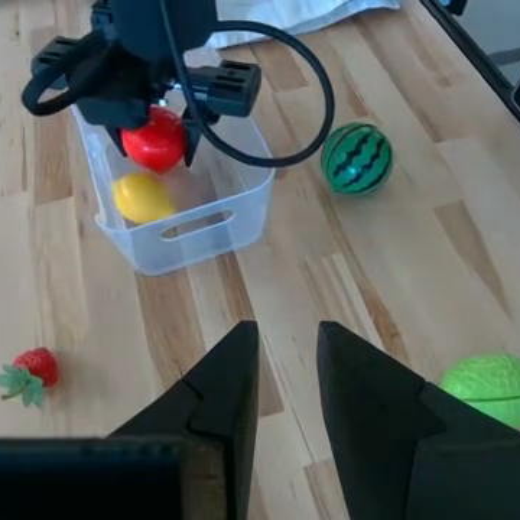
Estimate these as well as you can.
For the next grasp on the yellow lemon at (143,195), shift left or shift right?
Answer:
left
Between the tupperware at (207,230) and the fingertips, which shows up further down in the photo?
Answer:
The fingertips.
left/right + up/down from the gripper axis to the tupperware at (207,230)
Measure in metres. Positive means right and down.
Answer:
[-0.047, 0.044]
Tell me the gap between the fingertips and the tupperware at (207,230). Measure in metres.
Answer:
0.263
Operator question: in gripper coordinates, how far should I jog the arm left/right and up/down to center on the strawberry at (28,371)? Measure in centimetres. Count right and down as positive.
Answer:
[-17.2, 13.0]
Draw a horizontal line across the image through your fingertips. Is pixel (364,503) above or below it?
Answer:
Below.
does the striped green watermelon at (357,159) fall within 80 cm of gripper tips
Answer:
Yes.
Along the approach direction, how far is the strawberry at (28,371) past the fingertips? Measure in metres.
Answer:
0.190
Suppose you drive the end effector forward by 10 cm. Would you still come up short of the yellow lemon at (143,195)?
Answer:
Yes.
